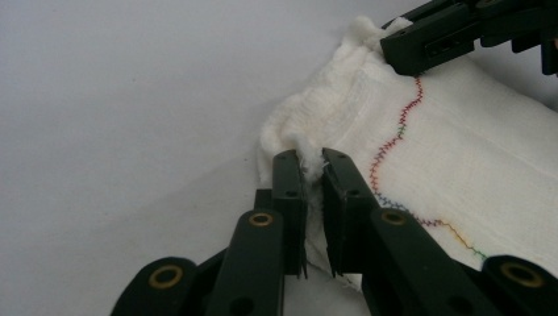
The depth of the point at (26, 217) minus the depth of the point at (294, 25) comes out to -82 millimetres.
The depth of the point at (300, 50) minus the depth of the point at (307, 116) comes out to 44 millimetres.
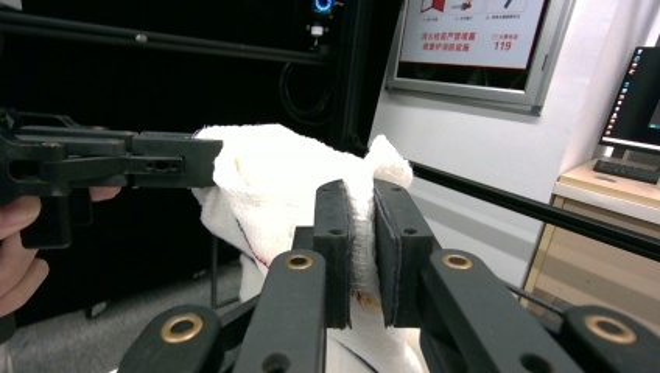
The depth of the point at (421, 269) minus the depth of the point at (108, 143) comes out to -68 millimetres.
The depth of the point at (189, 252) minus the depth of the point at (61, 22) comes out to 662 millimetres.
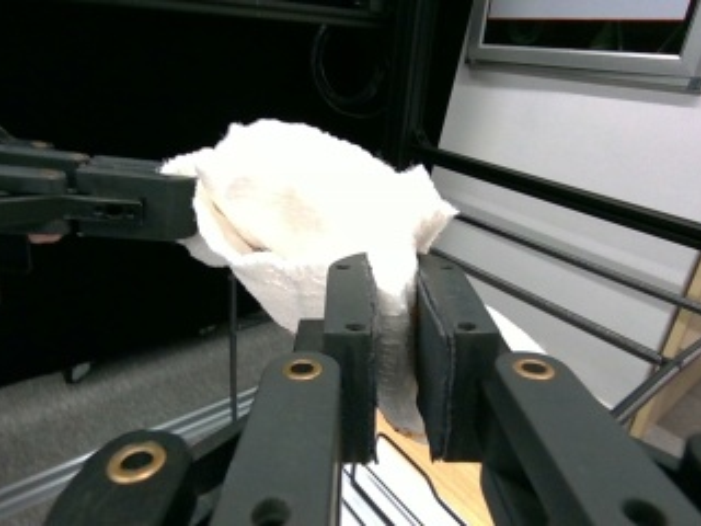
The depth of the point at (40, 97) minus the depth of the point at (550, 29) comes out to -293 millimetres.
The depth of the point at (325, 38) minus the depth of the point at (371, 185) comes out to 1087 millimetres.
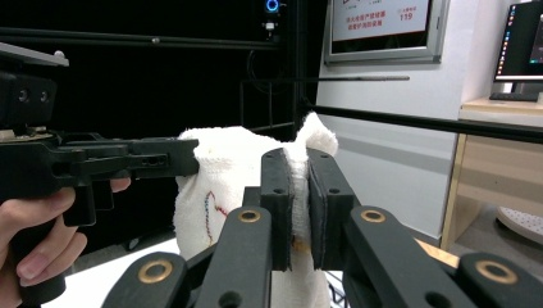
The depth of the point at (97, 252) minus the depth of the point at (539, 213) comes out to 329 millimetres.
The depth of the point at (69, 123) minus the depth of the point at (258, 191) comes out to 953 millimetres.
